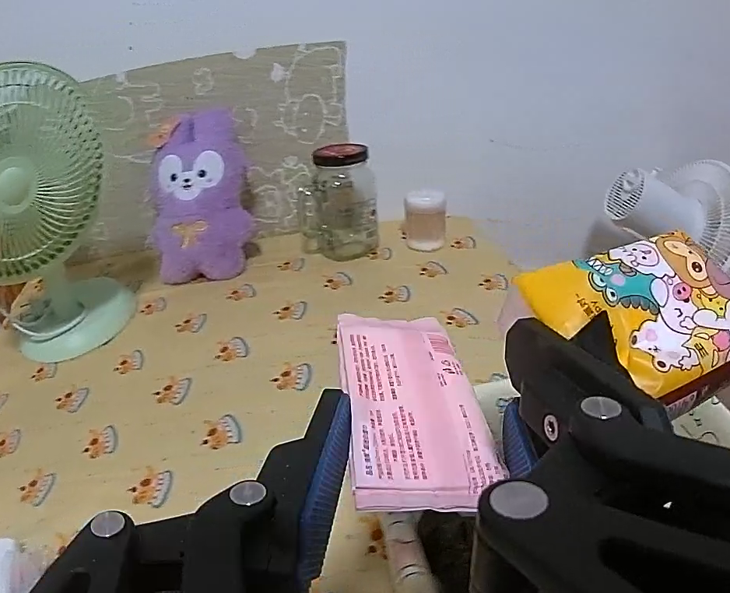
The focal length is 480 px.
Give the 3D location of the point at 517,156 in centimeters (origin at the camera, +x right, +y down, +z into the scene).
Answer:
(24.5, -22.7, 72.6)

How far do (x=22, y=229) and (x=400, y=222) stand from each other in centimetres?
52.5

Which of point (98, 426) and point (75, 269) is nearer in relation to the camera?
point (98, 426)

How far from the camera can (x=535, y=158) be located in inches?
28.86

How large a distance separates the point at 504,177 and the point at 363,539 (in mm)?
620

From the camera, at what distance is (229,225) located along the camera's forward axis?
58.7 centimetres

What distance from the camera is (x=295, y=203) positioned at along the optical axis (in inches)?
27.54

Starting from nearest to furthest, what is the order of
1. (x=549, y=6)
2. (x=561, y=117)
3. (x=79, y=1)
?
(x=79, y=1) < (x=549, y=6) < (x=561, y=117)

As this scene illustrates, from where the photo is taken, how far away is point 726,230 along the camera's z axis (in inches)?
22.50

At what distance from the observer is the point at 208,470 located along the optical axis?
339mm

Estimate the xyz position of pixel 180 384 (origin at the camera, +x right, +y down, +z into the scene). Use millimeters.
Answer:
(-177, 84, 429)

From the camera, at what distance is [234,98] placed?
60.7cm

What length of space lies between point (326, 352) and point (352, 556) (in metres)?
0.220

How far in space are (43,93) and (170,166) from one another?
9.27 inches

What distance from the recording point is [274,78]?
0.604m

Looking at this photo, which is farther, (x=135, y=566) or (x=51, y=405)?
(x=51, y=405)

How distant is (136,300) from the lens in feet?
1.884

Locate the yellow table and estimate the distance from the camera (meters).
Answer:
(124, 384), 0.432 meters

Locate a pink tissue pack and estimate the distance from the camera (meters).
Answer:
[412, 415], 0.121 meters

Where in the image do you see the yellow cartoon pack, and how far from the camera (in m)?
(668, 329), 0.106 m
